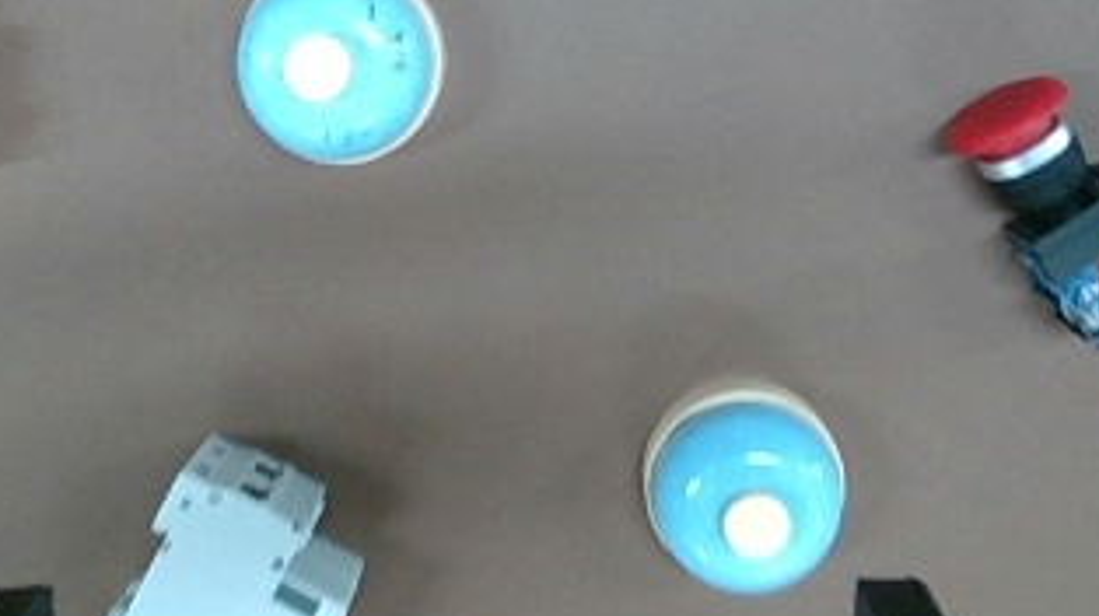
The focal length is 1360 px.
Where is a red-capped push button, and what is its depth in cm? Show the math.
Location: (1020, 110)
Edge pixels: (952, 149), (1065, 93)
Apparent size = √((1065 − 952)² + (149 − 93)²) = 126 px
Actual size ≈ 3.6 cm
Distance = focal length × actual size / apparent size = 1360 × 3.6 / 126 = 38.9 cm
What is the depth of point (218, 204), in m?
0.44
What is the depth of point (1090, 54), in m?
0.42
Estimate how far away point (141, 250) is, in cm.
44.0
